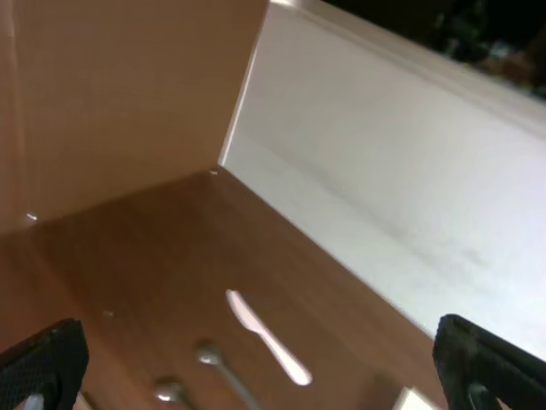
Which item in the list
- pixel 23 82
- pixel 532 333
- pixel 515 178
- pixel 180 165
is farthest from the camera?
pixel 180 165

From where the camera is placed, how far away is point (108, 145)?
579 mm

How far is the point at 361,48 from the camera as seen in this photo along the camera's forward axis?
0.572 m

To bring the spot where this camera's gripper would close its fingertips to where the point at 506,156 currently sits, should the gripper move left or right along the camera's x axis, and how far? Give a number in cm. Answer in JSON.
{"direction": "right", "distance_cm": 31.3}

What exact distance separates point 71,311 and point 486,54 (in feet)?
4.191

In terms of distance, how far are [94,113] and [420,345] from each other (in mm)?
624

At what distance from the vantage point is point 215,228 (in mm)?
677

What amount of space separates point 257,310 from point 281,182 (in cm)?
27.5

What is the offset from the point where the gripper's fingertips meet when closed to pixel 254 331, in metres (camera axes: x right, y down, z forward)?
(-0.024, 0.151, 0.441)

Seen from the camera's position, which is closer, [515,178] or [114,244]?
[515,178]

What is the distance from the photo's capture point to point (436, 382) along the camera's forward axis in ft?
1.851

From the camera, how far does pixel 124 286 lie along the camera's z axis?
20.79 inches

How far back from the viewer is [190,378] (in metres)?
0.457

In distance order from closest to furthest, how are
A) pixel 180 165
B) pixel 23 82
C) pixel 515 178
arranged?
pixel 23 82
pixel 515 178
pixel 180 165

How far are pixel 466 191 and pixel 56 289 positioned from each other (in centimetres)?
59.1

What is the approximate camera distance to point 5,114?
438 millimetres

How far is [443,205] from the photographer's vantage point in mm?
563

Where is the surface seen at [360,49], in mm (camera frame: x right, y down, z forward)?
(134, -240, 574)

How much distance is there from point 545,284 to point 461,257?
10.7 centimetres

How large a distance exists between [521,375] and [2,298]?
1.845ft

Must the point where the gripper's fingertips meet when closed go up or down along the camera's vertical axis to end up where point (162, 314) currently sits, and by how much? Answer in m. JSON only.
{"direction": "down", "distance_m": 0.120}

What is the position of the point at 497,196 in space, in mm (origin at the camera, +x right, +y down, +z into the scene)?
(309, -12, 514)

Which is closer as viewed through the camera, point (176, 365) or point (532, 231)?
point (176, 365)

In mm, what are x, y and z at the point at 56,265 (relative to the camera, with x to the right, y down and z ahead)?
(-312, 88, 520)

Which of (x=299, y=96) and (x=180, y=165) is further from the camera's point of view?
(x=180, y=165)

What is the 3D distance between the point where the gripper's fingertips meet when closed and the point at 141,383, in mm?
414

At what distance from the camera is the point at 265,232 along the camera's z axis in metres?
0.710
